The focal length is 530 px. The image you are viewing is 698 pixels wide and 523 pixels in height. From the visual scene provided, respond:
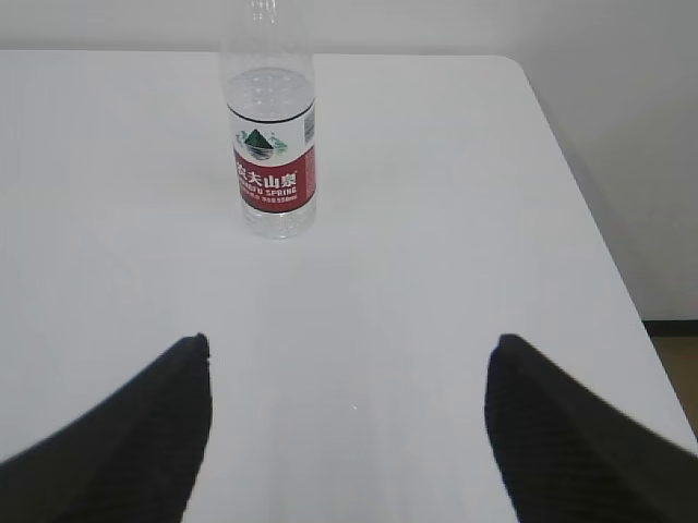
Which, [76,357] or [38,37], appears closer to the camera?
[76,357]

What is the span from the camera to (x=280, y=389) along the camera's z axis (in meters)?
0.357

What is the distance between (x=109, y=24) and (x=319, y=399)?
0.497m

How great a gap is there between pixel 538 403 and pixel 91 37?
672mm

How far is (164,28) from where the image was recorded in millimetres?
611

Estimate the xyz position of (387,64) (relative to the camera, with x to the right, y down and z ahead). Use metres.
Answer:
(0.042, -0.204, 0.617)

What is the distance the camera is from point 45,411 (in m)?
0.340

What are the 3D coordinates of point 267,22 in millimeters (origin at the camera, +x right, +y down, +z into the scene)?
(-50, -131, 320)

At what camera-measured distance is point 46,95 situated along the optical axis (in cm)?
54.6

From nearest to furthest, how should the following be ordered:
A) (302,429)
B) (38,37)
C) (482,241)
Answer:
(302,429), (482,241), (38,37)

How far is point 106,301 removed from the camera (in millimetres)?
394

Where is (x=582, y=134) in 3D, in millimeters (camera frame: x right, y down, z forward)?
(323, -150, 751)

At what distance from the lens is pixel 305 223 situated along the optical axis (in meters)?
0.446

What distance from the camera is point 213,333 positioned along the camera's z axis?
381 mm

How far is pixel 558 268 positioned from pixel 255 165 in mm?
255

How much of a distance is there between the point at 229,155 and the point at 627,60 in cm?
50.1

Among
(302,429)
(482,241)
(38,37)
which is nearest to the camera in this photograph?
(302,429)

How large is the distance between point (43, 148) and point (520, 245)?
0.437 m

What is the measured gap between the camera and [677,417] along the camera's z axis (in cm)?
35.8

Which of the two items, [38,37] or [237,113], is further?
[38,37]

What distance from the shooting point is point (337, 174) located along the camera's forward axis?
49.6cm

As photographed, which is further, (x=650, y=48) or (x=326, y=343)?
(x=650, y=48)

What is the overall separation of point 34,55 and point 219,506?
0.527m
